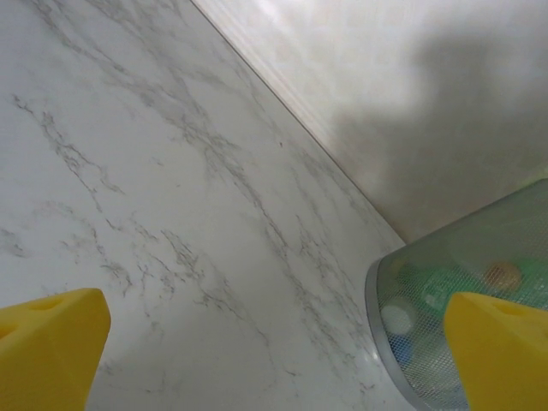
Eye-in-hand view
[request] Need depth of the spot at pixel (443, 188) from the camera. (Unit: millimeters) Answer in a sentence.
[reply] The spot at pixel (443, 188) lies at roughly 546mm from the camera.
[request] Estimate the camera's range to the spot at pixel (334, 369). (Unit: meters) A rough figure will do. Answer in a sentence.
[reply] The distance between the lens and the spot at pixel (334, 369) is 0.33m.
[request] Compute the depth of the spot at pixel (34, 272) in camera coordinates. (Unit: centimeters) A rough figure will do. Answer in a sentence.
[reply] Looking through the camera, the spot at pixel (34, 272) is about 19cm away.
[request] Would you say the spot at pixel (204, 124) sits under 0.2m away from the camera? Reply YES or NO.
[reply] NO
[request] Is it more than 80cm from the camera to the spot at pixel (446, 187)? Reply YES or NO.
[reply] NO
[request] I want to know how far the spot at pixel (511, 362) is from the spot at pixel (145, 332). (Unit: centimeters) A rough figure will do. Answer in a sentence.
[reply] From the spot at pixel (511, 362) to the spot at pixel (145, 332) it is 21cm.
